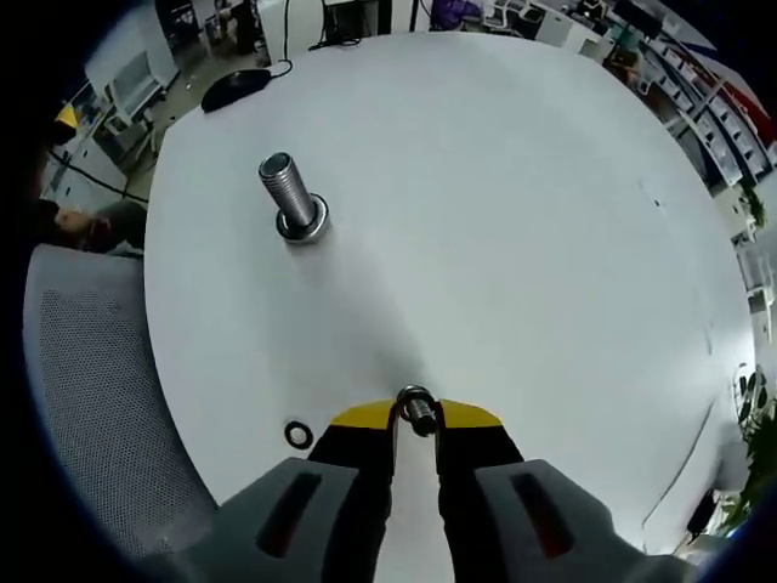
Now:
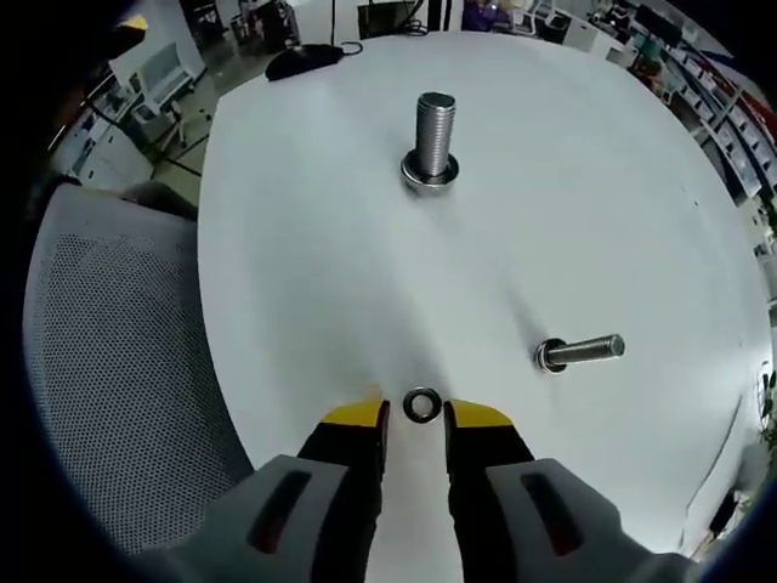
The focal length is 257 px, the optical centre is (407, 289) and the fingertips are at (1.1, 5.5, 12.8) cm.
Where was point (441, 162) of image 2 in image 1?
[307, 213]
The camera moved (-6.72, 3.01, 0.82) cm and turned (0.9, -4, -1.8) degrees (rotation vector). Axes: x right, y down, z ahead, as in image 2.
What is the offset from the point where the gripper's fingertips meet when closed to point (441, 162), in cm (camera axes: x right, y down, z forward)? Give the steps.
Match in image 1: (307, 213)
Lens distortion: too large to triangulate
Depth by eye ≈ 13.5 cm
Right of the camera ≈ 2.0 cm
Down from the camera ≈ -7.4 cm
From the fingertips = (right, down, depth) - fingertips = (2.0, -7.4, 13.5) - (1.1, 5.5, 12.8) = (0.9, -12.9, 0.7) cm
Would the fingertips close on that exact spot? no
